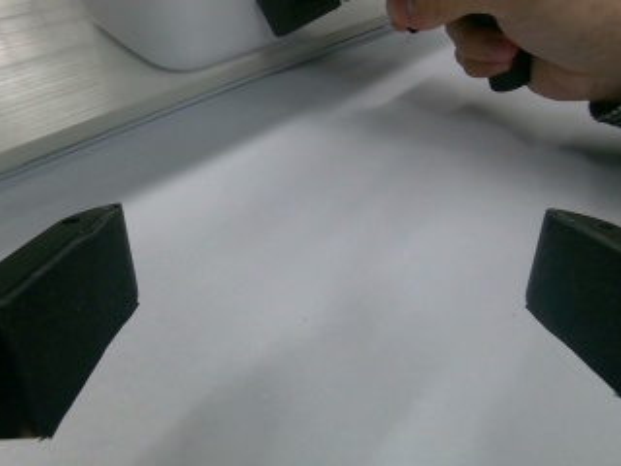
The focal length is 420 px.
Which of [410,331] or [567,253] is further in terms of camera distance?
[410,331]

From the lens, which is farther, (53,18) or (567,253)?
(53,18)

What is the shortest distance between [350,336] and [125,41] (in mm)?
208

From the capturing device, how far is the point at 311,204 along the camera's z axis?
0.671 ft

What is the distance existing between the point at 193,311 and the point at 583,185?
0.23 metres

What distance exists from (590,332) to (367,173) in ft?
0.51

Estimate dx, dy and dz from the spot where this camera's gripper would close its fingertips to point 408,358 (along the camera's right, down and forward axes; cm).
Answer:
(2.9, 4.5, 4.7)

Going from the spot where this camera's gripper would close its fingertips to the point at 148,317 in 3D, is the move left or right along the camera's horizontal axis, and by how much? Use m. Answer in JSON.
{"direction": "left", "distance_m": 0.068}

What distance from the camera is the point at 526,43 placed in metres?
0.21

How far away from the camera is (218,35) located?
236 millimetres

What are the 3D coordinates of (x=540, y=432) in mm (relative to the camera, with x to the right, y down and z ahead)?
(80, 70, 147)

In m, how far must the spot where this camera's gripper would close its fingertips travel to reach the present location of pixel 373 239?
0.09

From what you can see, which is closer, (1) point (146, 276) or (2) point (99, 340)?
(2) point (99, 340)

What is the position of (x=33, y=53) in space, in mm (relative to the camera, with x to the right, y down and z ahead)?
(-154, -100, 229)

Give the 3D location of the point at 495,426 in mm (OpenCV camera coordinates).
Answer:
(64, 67, 147)

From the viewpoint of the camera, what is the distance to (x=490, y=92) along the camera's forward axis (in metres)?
0.30

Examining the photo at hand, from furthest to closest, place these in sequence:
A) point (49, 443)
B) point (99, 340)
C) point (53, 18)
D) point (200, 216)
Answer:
point (53, 18) > point (200, 216) > point (49, 443) > point (99, 340)

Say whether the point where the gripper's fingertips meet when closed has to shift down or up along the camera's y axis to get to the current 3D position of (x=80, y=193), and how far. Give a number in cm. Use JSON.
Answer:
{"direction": "up", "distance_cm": 2.0}

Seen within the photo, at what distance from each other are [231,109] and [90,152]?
8.1cm

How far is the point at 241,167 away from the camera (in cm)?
21.5

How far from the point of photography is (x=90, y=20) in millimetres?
260

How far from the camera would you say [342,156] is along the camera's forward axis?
23.2 centimetres

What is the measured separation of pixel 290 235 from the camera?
0.19 m

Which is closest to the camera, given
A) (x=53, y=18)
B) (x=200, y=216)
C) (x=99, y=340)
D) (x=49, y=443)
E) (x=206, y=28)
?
(x=99, y=340)

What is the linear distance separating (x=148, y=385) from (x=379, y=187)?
0.465ft

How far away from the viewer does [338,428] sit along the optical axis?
139 mm
